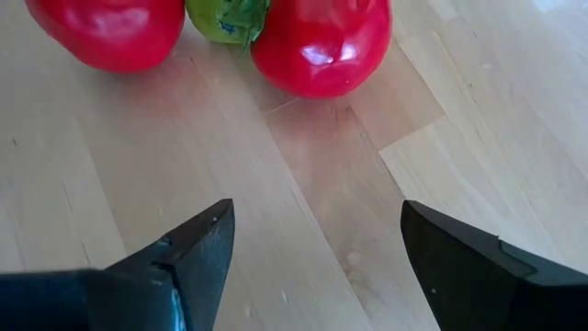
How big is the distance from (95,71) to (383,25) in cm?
16.2

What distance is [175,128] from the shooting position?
16.6 cm

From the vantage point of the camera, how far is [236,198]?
0.516 feet

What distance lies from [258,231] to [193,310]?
3.34 inches

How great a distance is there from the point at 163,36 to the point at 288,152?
84 mm

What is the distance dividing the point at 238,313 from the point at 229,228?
70 millimetres

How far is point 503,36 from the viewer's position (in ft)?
0.61

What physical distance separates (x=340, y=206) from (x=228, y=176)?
2.41 inches

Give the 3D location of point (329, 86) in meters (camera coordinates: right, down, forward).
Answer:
(0.017, -0.037, 0.141)

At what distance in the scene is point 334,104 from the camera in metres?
0.17

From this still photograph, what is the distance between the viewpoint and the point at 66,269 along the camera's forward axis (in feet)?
0.48

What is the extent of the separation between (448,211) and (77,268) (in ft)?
0.63

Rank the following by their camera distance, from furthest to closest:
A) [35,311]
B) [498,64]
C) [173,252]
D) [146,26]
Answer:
[498,64]
[146,26]
[173,252]
[35,311]

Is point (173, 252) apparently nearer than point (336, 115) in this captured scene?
Yes

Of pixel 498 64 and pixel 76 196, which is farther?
pixel 498 64

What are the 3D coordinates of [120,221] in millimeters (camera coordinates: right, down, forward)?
(-89, 28, 154)

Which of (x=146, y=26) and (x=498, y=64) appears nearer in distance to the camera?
(x=146, y=26)

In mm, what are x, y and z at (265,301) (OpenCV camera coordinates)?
(-14, 65, 145)

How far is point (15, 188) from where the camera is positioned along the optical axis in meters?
0.16

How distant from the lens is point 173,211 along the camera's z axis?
0.15 meters

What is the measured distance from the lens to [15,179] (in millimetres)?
158

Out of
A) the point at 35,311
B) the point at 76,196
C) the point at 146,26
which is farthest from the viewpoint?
the point at 76,196

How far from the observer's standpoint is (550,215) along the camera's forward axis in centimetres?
15.8
